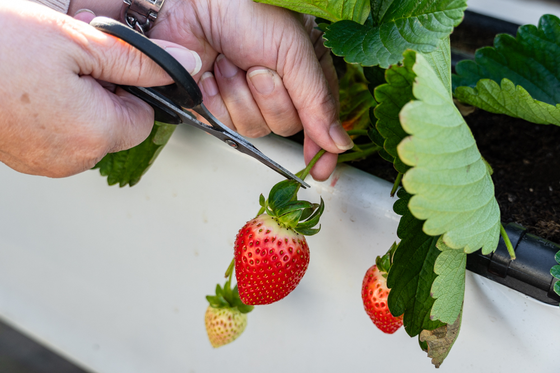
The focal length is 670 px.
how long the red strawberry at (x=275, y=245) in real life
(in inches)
2.4 inches
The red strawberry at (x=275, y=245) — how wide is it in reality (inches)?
1.4 inches
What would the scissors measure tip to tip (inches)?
4.9 inches
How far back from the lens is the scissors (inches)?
11.9 inches
